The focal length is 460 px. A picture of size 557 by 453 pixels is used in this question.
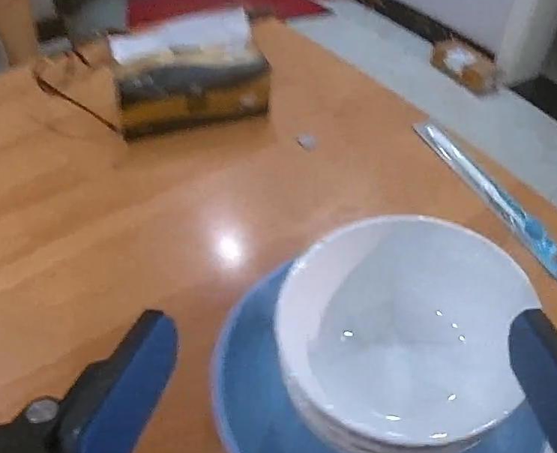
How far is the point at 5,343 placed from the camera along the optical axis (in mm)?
287

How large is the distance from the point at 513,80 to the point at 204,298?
164.1 centimetres

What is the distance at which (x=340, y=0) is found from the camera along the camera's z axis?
78.04 inches

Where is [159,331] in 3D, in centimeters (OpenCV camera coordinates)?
(-3.2, 2.8, 11.5)

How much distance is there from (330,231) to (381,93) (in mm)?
239

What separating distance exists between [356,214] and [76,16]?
4.226 feet

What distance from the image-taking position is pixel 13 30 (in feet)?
2.786

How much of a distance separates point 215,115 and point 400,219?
0.919 ft

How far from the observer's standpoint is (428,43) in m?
1.713

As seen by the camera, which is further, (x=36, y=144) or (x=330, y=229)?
(x=36, y=144)

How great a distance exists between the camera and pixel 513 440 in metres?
0.232

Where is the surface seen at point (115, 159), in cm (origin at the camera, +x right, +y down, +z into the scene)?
(-16.0, -6.2, 42.6)

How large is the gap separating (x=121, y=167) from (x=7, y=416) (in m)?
0.250

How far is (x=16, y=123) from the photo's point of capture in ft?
1.511

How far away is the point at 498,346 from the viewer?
0.636 ft

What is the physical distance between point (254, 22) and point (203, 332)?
0.513m

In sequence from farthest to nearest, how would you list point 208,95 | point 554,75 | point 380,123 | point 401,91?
point 554,75 → point 401,91 → point 380,123 → point 208,95

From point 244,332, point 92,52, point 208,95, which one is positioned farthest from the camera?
point 92,52

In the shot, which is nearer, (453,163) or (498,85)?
(453,163)

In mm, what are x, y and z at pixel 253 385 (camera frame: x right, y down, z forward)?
(-17, 96, 264)

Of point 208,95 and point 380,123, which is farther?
point 380,123

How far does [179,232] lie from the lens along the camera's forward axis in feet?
1.211

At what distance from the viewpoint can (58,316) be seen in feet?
1.013
